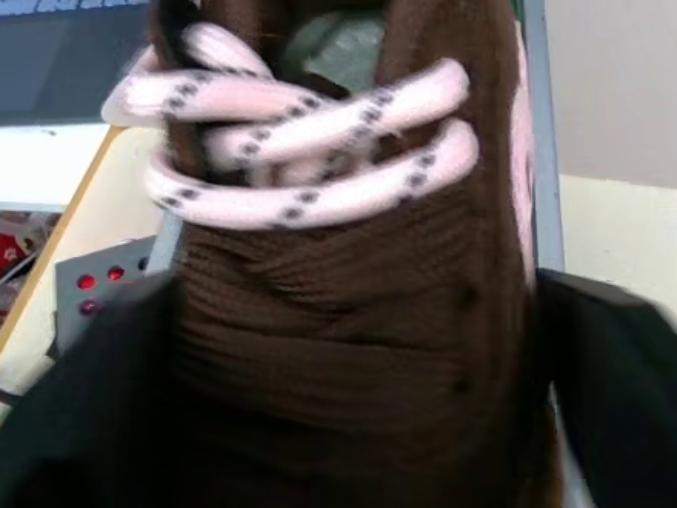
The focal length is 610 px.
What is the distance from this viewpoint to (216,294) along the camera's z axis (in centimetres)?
8.7

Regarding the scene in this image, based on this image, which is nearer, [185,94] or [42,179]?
[185,94]

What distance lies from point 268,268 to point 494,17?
0.167 ft

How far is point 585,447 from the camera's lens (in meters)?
0.08

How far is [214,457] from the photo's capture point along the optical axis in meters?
0.09

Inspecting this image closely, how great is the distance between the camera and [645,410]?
70mm

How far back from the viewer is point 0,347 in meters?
0.25

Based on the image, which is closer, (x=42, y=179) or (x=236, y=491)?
(x=236, y=491)

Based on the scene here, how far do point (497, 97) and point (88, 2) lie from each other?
401 mm

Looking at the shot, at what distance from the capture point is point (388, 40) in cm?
9.3

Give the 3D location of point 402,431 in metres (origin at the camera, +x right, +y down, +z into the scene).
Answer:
(0.009, 0.024, 0.084)

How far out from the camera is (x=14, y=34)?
40.3cm

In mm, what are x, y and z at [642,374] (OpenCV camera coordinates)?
(35, 14, 71)

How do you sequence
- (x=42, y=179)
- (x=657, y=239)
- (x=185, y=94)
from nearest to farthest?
(x=185, y=94), (x=657, y=239), (x=42, y=179)

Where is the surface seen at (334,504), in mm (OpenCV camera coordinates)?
(-1, 35, 85)

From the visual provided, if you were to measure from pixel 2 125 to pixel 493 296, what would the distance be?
36.5 centimetres

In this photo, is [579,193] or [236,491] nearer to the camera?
[236,491]

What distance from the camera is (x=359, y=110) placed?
0.08m

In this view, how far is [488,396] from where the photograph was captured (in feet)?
0.28

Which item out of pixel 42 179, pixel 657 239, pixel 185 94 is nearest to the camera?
pixel 185 94

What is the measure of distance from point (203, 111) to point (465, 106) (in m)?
0.04

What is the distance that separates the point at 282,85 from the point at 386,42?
0.059 ft

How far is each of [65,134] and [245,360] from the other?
0.32 m
